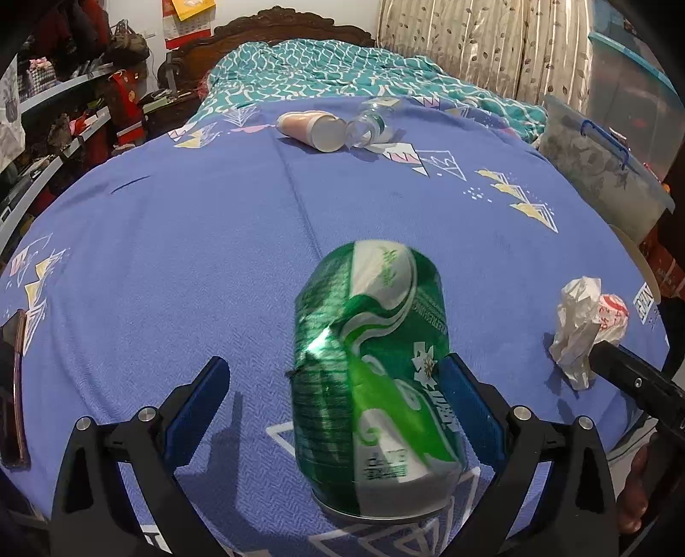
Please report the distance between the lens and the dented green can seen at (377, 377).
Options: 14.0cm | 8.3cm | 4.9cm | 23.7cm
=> 8.3cm
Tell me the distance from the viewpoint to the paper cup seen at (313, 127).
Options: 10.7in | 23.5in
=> 10.7in
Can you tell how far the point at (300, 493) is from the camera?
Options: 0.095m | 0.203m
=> 0.095m
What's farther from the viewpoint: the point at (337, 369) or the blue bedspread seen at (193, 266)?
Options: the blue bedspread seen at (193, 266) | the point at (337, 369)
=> the blue bedspread seen at (193, 266)
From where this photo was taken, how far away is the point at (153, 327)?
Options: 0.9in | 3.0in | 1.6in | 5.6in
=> 5.6in
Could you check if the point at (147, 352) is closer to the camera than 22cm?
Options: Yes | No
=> Yes
